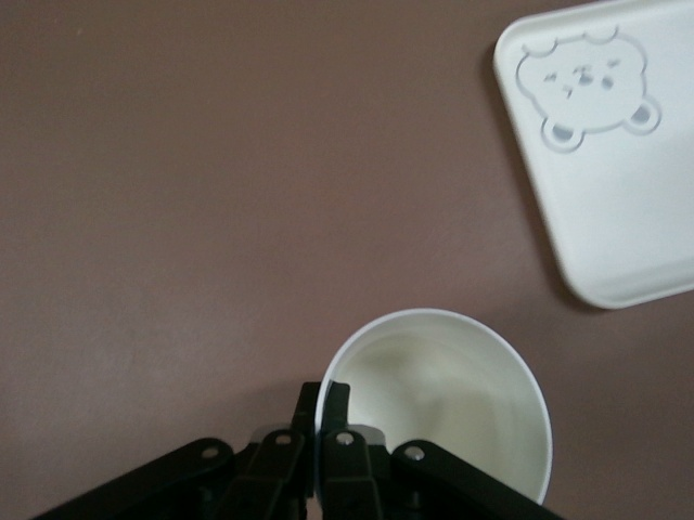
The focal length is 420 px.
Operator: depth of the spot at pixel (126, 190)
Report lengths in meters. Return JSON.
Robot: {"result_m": 0.300}
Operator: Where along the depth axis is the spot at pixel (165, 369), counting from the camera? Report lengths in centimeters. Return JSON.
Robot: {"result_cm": 28.0}
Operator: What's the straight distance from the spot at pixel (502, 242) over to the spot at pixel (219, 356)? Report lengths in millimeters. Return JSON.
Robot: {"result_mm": 211}
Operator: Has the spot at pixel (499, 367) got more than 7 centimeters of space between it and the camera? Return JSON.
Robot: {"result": true}
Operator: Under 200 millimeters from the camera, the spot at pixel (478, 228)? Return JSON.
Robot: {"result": false}
